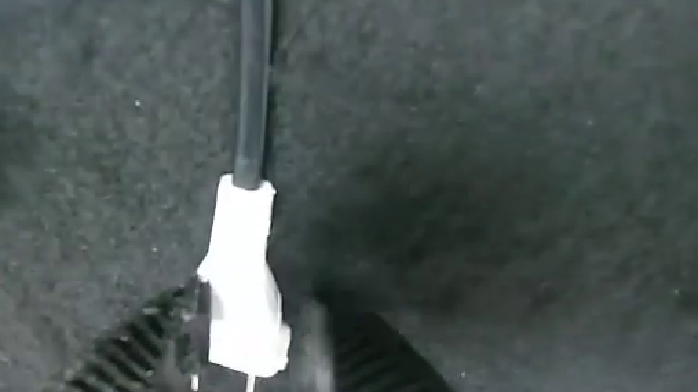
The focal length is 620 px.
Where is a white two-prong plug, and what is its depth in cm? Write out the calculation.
Pixel: (249, 337)
Edges: (210, 293), (276, 286)
Size in pixels = √((276 − 210)² + (293 − 286)²) = 66 px
Physical size ≈ 1.3 cm
Depth = focal length × physical size / size in pixels = 620 × 1.3 / 66 = 12.2 cm
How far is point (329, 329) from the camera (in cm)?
11.4
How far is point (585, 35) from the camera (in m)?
0.09
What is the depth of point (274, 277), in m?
0.12
